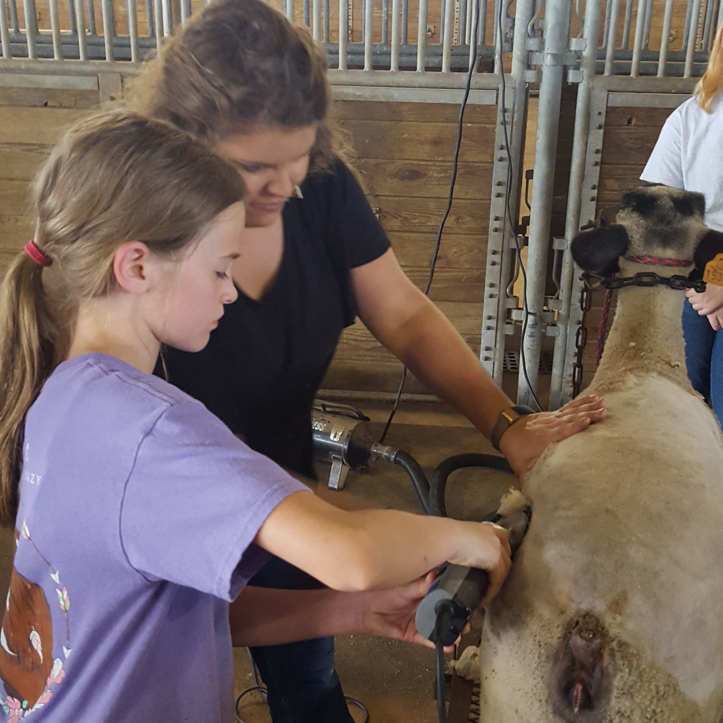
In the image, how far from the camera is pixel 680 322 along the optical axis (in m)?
1.38

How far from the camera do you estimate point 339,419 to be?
257cm

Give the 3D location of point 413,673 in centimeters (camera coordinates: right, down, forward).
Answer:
(14, 82, 185)

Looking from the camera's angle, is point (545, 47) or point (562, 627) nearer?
point (562, 627)

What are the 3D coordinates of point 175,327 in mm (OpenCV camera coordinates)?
(-209, -38, 791)

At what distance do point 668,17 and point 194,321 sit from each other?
2.34 m

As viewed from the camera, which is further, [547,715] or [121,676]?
[547,715]

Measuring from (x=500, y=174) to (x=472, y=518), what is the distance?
1.30 metres

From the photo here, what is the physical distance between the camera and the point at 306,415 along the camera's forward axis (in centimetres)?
123

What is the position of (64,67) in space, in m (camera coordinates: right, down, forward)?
(-1.16, -1.14, 2.74)

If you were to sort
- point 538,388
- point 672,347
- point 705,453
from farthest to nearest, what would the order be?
point 538,388 → point 672,347 → point 705,453

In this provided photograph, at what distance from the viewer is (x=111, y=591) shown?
0.69 meters

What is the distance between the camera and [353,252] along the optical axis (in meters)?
1.19

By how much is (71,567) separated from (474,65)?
2.31 metres

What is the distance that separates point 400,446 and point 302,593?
2.05m

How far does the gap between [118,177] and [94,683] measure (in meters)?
0.53

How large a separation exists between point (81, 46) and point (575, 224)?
2027 mm

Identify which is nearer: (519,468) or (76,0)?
(519,468)

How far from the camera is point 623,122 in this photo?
103 inches

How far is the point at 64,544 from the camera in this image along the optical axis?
2.26ft

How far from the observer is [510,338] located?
141 inches

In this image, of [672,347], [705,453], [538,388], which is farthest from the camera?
[538,388]

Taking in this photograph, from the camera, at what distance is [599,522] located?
88cm
